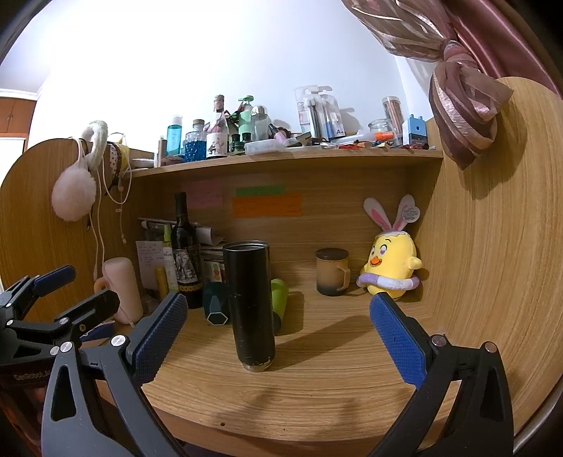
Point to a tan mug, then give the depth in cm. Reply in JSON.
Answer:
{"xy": [331, 270], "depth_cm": 54.4}

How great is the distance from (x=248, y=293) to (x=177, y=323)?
0.602ft

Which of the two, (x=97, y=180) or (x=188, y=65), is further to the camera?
(x=188, y=65)

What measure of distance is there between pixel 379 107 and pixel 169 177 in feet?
2.172

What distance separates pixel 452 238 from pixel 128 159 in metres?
0.758

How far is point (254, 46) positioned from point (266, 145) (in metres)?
0.528

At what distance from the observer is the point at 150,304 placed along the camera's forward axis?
50.8 cm

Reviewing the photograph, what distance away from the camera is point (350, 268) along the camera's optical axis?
0.630 m

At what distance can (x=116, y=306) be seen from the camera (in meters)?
0.117

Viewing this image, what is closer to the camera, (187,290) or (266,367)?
(266,367)

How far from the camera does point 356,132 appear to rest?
1.856 feet

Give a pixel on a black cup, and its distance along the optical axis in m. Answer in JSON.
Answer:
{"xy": [251, 306], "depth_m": 0.277}

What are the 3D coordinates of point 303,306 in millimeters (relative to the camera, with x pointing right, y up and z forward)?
(65, -183, 524)

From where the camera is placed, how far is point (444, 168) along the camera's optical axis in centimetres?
33.6

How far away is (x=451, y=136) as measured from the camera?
201 millimetres

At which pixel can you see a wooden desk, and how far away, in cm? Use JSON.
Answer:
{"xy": [316, 380], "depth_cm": 27.5}

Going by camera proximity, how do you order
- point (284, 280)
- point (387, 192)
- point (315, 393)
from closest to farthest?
point (315, 393) < point (387, 192) < point (284, 280)

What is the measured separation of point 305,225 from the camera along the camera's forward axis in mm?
629

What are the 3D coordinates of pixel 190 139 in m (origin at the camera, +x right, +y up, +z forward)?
(-0.204, 0.221, 0.448)

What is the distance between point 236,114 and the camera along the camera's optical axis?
0.531 metres

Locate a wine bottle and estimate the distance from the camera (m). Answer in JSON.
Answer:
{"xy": [184, 253], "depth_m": 0.484}
